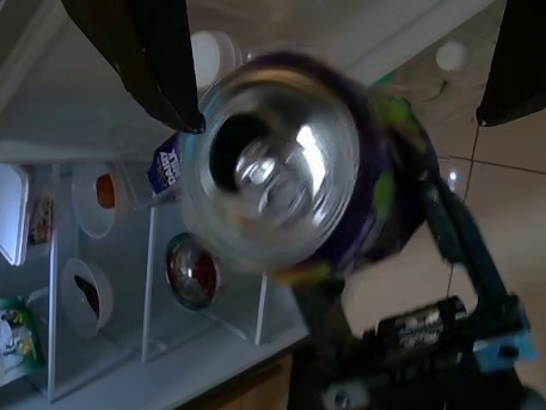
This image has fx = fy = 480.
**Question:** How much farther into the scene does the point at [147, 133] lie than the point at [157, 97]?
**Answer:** 37 centimeters

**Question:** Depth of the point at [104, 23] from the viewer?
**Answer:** 7 centimeters

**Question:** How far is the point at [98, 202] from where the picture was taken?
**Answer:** 70 centimeters

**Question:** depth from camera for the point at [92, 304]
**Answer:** 78 centimeters

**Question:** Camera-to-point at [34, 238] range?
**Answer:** 59 centimeters

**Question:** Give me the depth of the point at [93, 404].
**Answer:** 69 centimeters

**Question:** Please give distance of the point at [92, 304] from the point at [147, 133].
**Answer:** 43 centimeters

